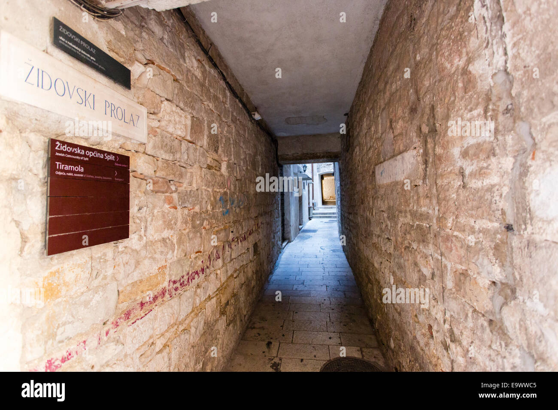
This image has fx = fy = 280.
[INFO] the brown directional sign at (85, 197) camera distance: 142 cm
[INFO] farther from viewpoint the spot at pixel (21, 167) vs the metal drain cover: The metal drain cover
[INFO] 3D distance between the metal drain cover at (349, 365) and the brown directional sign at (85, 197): 259 cm
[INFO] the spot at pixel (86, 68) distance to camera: 144 cm
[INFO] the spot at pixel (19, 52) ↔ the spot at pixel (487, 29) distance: 212 cm
